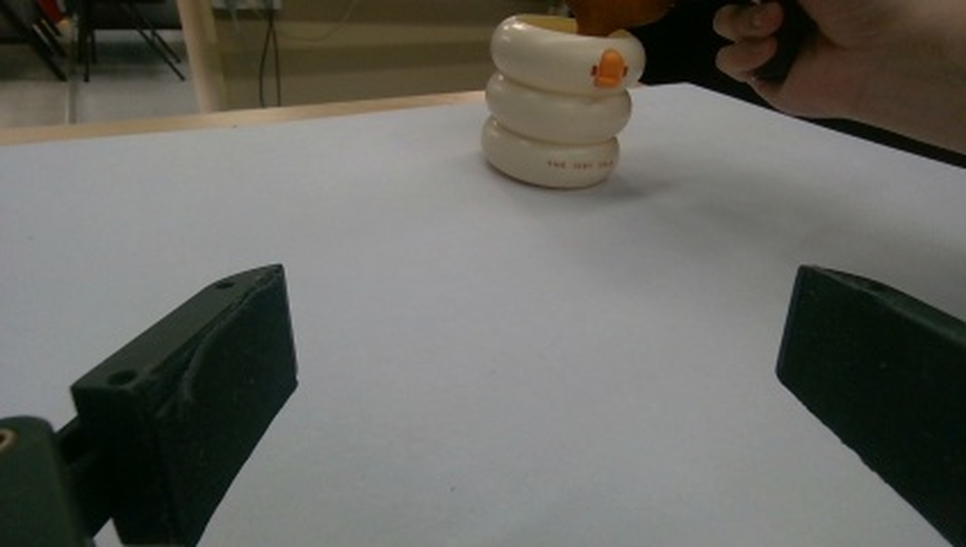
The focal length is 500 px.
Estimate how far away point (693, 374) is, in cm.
21.0
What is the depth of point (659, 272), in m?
0.27
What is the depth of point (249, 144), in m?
0.36
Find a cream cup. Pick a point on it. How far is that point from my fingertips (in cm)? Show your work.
Where the fingertips would meet: pixel (527, 282), depth ~ 11.2 cm
Cream cup: pixel (561, 62), depth ~ 29.8 cm
Ahead = object depth - fingertip depth = 29.8 - 11.2 = 18.6 cm
Right of the fingertips ~ 3.8 cm
Down from the fingertips ~ -12.9 cm
Total distance = sqrt(ahead**2 + right**2 + down**2) = sqrt(18.6**2 + 3.8**2 + (-12.9)**2) = 23.0 cm
